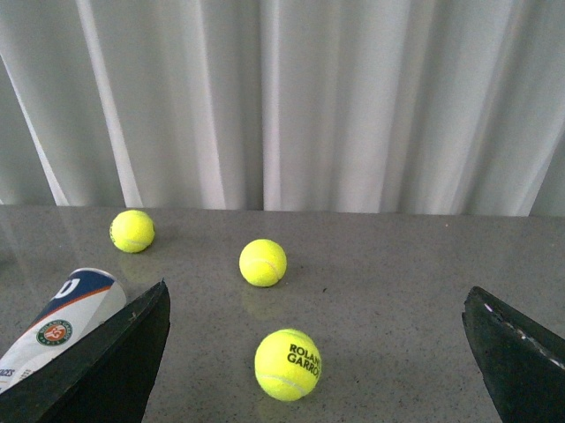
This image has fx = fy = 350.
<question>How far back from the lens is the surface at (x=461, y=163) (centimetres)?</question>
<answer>64.3 cm</answer>
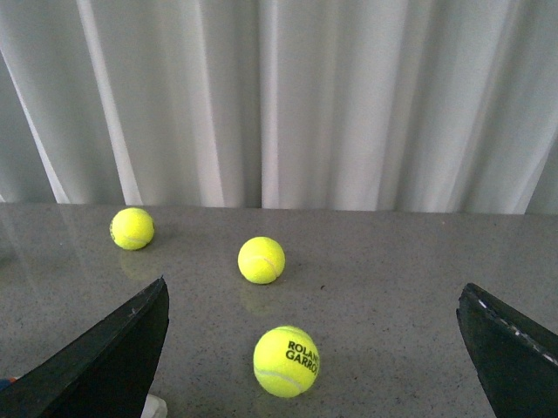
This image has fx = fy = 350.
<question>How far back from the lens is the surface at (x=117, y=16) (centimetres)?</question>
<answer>53.0 cm</answer>
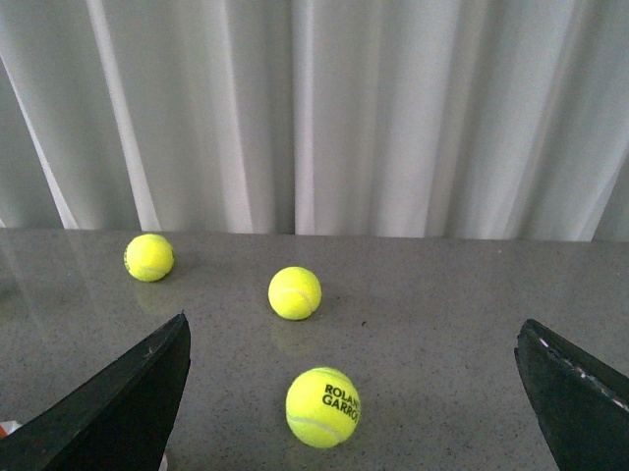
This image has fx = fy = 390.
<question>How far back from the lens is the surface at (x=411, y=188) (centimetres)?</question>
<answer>66.0 cm</answer>
